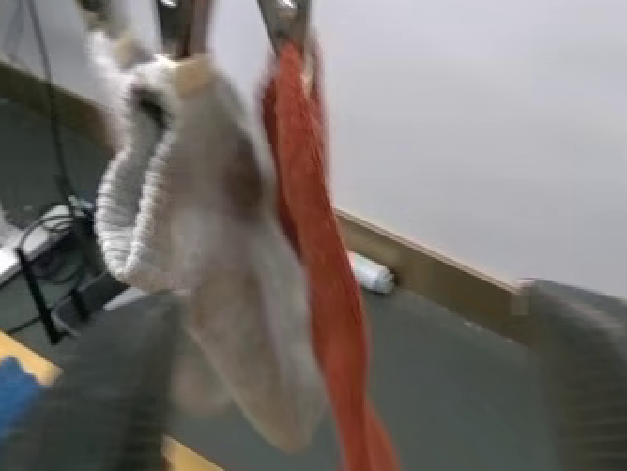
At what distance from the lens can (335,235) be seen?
0.798 feet

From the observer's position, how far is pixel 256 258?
0.919ft

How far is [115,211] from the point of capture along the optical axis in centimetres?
23.8

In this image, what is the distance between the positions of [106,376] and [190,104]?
16.4 centimetres

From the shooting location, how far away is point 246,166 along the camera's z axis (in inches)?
10.28

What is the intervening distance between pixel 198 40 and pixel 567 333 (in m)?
0.165

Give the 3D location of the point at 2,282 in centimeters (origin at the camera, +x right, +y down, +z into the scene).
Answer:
(-55.0, 8.3, 127.5)

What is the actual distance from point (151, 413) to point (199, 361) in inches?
8.60

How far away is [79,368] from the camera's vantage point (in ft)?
0.262

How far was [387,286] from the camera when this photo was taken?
1259 millimetres

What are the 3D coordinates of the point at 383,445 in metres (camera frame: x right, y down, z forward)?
(0.025, 0.076, 0.266)

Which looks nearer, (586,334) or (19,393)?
(586,334)

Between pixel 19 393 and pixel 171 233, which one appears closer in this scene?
pixel 171 233

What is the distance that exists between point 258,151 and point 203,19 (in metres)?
0.058

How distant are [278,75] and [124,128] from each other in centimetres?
5.4

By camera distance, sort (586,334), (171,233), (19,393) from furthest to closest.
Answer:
(19,393), (171,233), (586,334)

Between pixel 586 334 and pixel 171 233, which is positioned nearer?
pixel 586 334

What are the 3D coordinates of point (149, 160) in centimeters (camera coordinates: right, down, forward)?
(-5.4, -2.5, 23.8)

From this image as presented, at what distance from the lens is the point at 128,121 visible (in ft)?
0.775

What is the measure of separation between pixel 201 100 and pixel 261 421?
0.149 metres

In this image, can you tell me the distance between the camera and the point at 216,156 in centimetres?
24.9

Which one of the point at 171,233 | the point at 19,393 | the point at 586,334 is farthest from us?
the point at 19,393

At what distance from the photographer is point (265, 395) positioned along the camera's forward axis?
0.307 metres
